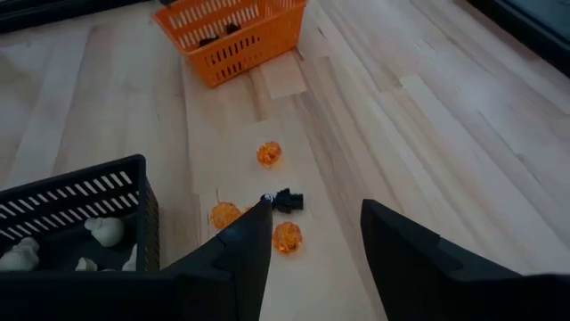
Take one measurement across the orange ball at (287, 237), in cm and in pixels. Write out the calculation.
Physical size ~ 2.3 cm
Endpoints: (280, 252), (294, 224)
Size in pixels = sqrt((294 - 280)**2 + (252 - 224)**2) = 31 px
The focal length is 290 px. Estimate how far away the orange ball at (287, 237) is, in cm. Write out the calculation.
Distance from the camera = focal length * physical size / size in pixels = 290 * 2.3 / 31 = 21.5 cm
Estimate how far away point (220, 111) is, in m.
0.312
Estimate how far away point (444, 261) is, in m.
0.062
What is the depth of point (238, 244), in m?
0.070
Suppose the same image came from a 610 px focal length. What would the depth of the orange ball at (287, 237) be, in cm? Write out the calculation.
Distance from the camera = focal length * physical size / size in pixels = 610 * 2.3 / 31 = 45.3 cm
